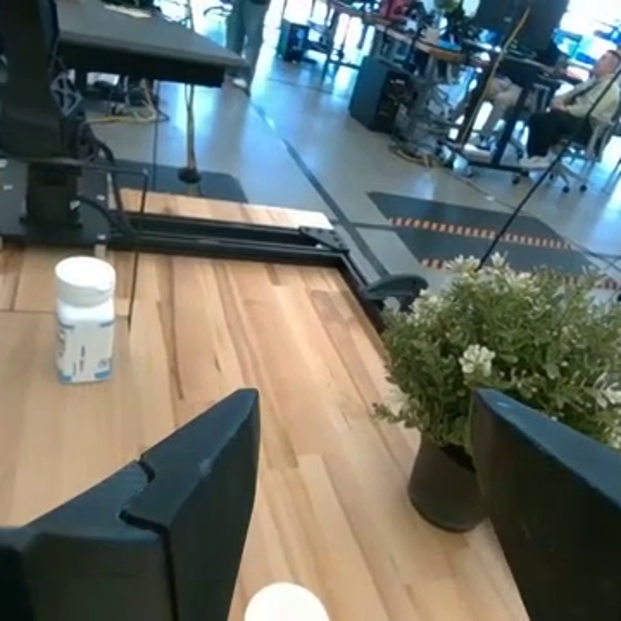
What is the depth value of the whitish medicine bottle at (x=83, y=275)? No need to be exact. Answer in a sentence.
The photo places the whitish medicine bottle at (x=83, y=275) at a depth of 0.39 m.

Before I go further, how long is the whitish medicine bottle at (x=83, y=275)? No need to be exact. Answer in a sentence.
Tip to tip, the whitish medicine bottle at (x=83, y=275) measures about 0.09 m.

